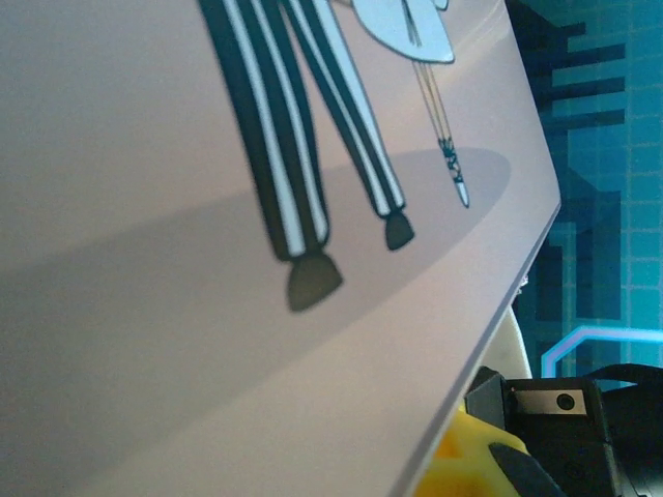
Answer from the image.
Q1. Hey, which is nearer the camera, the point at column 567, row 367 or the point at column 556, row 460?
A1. point at column 556, row 460

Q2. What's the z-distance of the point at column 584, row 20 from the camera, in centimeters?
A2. 54.7

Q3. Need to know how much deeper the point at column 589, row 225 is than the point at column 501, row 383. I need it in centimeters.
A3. 40.9

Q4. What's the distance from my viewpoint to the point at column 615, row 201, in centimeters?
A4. 53.9

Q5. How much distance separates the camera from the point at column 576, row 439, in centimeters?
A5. 14.4

